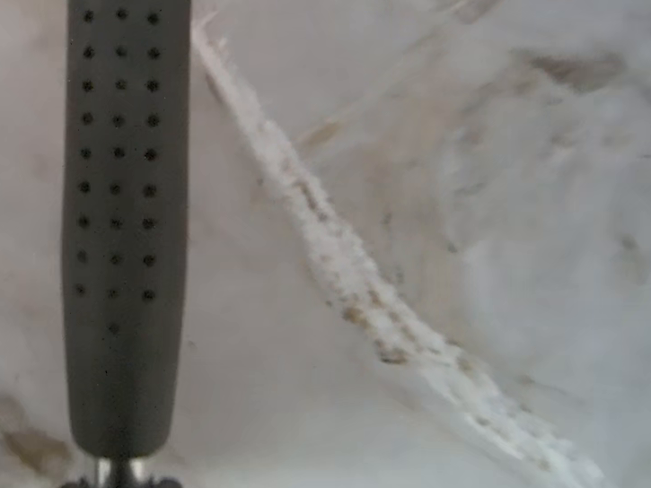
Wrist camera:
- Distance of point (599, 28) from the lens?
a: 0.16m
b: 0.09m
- a
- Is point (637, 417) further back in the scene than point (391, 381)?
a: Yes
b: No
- a
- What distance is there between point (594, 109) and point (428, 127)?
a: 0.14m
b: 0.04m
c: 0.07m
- b
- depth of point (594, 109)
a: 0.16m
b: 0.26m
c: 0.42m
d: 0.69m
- a
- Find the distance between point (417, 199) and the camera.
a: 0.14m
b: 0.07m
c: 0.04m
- a
